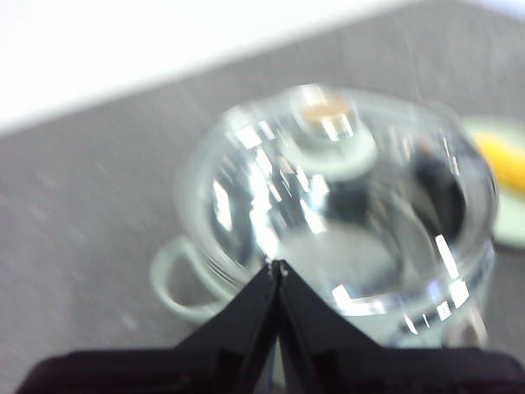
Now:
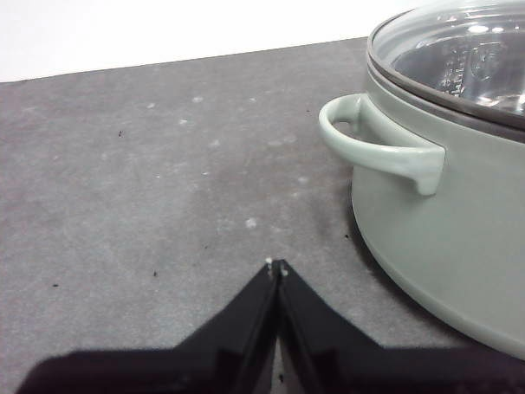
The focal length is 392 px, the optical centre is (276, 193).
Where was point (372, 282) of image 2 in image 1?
hidden
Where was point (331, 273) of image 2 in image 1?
hidden
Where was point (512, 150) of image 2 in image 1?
hidden
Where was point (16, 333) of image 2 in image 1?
out of view
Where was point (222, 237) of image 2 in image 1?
[103, 339]
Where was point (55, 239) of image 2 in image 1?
out of view
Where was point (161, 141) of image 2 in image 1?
[21, 241]
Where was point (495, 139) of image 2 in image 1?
hidden
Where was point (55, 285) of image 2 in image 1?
out of view
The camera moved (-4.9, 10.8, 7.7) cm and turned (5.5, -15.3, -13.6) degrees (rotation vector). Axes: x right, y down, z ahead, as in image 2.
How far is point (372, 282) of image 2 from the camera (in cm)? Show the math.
In image 1: hidden, so can't triangulate
Estimated depth ≈ 26.4 cm
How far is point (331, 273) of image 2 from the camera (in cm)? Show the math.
In image 1: hidden, so can't triangulate
Estimated depth ≈ 27.4 cm
